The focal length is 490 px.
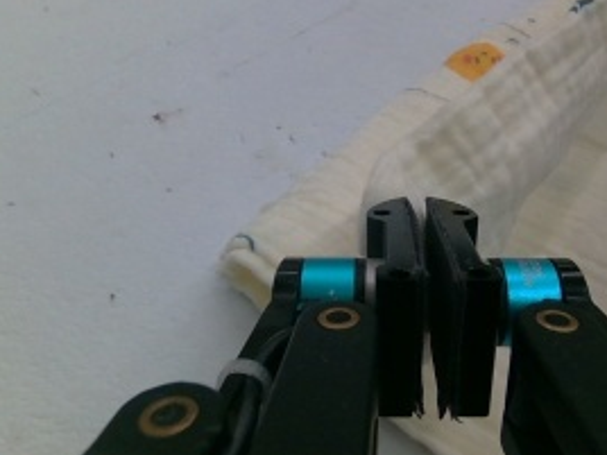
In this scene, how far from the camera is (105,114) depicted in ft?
0.735

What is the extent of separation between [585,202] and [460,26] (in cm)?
15.1

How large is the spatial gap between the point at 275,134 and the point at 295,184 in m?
0.032

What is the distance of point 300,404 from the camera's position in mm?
56

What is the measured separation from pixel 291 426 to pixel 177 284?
4.82 inches

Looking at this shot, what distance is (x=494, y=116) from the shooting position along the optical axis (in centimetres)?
16.6

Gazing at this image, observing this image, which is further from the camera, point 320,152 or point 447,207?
point 320,152

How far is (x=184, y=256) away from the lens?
17.6 cm

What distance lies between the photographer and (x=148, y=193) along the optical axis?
0.637 feet

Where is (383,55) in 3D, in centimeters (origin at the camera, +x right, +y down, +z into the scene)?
(4.4, -9.4, 26.2)

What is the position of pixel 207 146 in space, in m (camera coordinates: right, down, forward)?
(-0.039, -0.034, 0.212)

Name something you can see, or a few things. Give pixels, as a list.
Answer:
- cloth [569, 116]

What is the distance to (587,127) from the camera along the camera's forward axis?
0.227m

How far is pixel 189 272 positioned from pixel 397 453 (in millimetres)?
88

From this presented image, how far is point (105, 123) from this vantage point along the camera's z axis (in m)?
0.220

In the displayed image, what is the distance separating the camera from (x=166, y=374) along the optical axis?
0.148 m

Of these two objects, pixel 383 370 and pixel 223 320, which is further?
pixel 223 320

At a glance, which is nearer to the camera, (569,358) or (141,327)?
(569,358)
